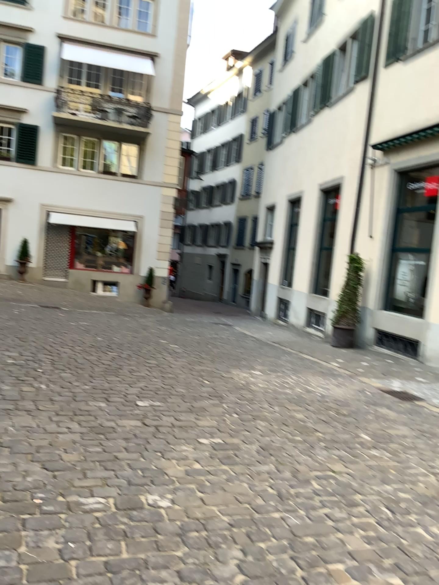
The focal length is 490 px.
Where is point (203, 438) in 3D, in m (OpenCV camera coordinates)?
(-0.11, 1.16, 3.69)

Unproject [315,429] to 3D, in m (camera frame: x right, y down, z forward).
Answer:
(0.85, 1.26, 4.29)

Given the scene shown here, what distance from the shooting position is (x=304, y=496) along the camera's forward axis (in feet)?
9.58

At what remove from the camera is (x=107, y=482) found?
109 inches

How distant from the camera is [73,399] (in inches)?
167

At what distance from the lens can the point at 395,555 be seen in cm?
240

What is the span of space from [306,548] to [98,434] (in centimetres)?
174

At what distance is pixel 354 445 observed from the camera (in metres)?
3.98

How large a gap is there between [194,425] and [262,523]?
5.02 feet

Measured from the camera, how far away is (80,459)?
9.92 ft

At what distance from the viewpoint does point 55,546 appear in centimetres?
212

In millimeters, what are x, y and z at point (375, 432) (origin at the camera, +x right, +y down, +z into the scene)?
(1422, 1327, 4438)

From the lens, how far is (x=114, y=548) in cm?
216

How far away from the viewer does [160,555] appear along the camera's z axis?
216 cm

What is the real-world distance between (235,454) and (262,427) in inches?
30.5
